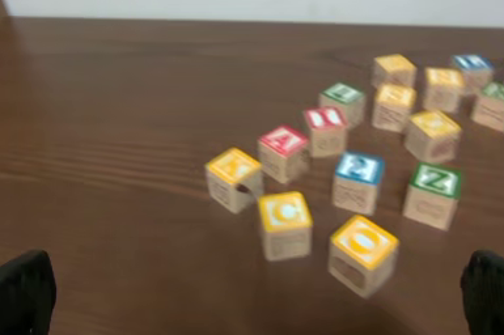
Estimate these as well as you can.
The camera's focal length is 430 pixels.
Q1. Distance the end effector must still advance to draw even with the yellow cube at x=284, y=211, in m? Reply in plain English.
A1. I'd say 0.151 meters.

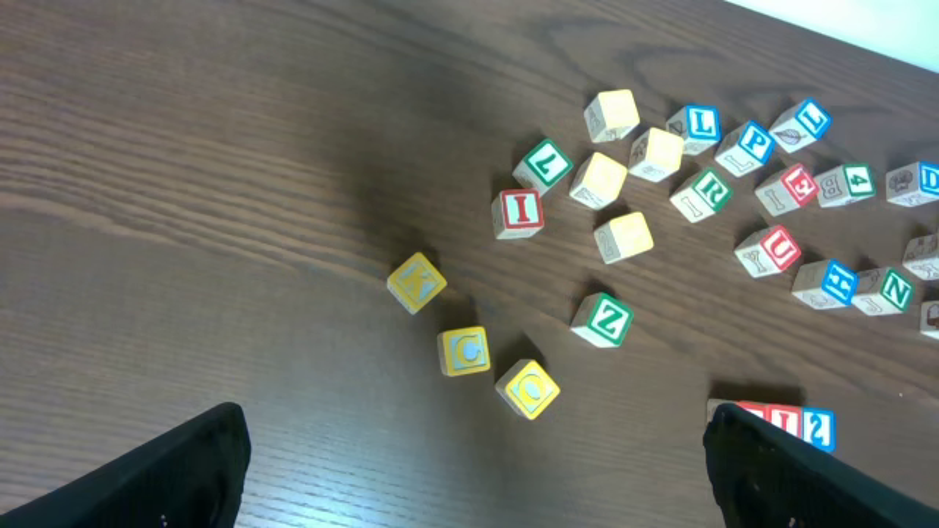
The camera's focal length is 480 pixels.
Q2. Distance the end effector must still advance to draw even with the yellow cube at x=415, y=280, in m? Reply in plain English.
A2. I'd say 0.216 meters.

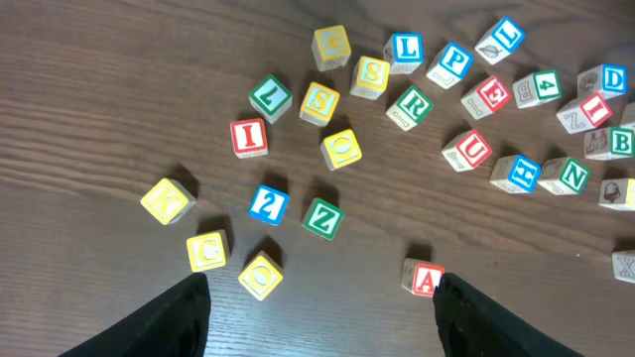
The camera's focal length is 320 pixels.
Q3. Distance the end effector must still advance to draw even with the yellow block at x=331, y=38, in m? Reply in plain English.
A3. I'd say 0.268 meters.

